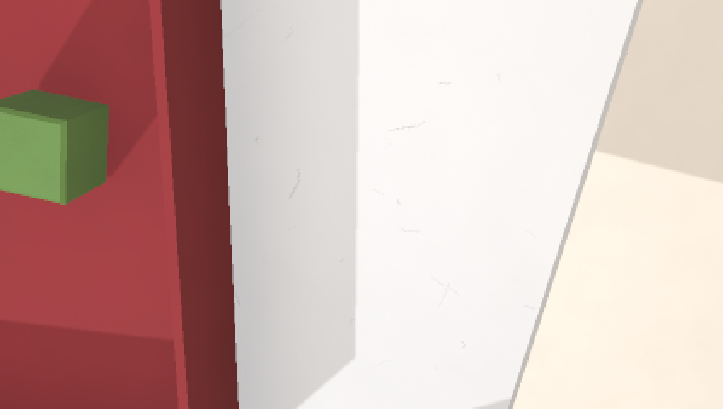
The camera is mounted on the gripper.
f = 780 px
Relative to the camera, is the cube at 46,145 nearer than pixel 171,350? Yes.
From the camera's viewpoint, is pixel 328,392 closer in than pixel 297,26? No.
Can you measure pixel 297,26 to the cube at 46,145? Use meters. Roughly 0.093 m.
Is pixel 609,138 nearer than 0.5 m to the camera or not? No.
